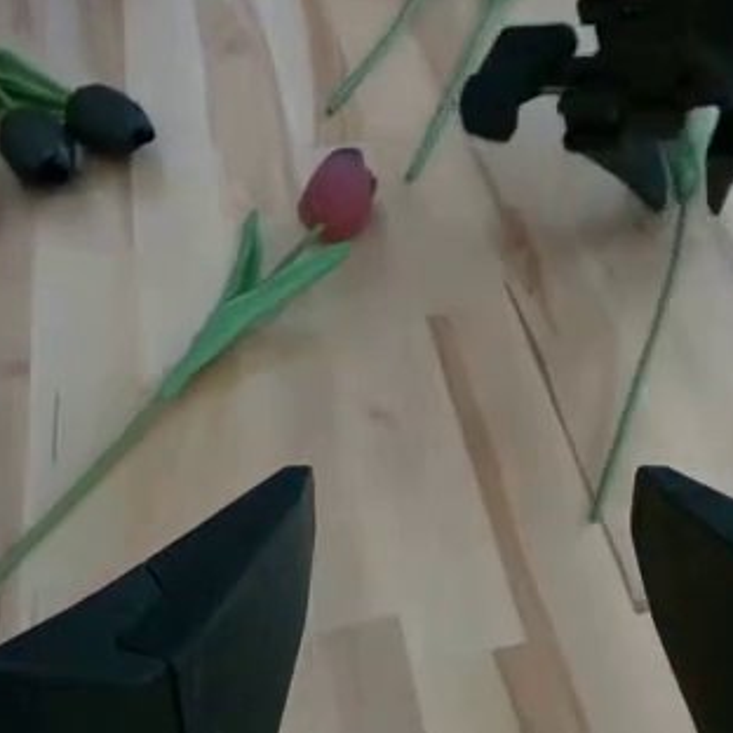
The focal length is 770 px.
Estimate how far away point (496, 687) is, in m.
0.273
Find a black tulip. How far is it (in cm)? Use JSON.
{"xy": [109, 125], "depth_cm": 39.2}
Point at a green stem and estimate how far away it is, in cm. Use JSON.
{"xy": [355, 78], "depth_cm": 46.7}
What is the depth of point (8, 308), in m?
0.353
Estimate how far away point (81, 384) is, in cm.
33.3
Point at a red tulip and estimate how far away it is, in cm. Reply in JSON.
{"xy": [339, 191], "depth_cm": 37.3}
